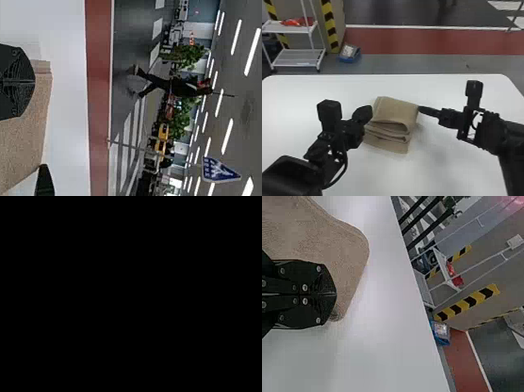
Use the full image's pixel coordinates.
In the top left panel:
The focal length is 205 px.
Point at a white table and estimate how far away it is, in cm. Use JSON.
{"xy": [65, 111], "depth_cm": 47.4}
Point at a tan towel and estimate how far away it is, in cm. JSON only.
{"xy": [21, 143], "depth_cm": 30.5}
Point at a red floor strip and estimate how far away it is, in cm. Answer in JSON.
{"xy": [100, 64], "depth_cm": 286.3}
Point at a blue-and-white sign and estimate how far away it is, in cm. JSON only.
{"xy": [217, 171], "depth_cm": 286.3}
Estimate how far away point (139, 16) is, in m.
4.53
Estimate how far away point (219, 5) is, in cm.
1200.6
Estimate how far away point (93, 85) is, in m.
2.76
